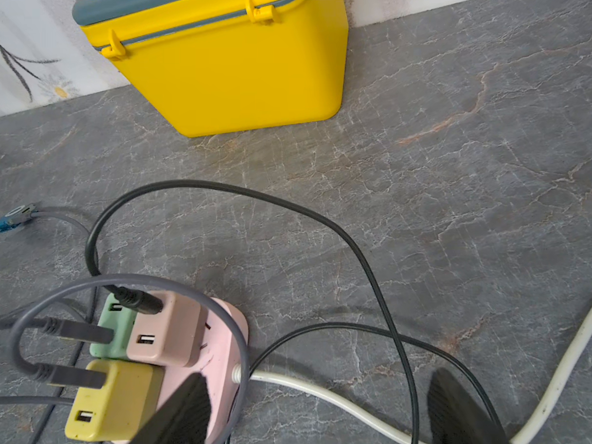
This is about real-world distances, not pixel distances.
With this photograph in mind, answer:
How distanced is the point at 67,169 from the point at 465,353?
529mm

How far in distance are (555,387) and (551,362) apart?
1.8 centimetres

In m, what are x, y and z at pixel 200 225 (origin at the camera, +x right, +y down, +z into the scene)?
(-0.097, 0.003, 0.345)

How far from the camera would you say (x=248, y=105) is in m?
0.337

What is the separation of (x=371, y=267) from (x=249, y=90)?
0.639 ft

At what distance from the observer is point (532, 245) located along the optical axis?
0.228 m

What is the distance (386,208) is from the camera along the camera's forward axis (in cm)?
27.9

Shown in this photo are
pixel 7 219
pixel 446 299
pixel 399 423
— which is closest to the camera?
pixel 399 423

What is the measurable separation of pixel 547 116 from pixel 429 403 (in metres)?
0.280

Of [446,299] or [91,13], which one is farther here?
[91,13]

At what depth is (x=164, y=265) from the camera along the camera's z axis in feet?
1.109

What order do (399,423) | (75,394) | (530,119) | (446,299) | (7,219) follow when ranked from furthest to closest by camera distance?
(7,219)
(75,394)
(530,119)
(446,299)
(399,423)

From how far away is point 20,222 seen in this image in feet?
1.417

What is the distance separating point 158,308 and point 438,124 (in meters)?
0.271

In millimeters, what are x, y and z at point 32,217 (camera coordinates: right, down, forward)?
(-349, -7, 455)

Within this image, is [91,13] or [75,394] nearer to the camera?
[91,13]

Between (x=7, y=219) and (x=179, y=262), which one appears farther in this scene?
(x=7, y=219)

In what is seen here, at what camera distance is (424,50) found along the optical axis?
34.1cm

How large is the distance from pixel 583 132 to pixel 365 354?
0.775 feet

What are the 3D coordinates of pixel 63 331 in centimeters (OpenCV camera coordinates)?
(-13.4, 5.9, 20.0)

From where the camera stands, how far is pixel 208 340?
0.814 ft

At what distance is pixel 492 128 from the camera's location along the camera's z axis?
0.276m

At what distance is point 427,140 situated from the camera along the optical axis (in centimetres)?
29.4
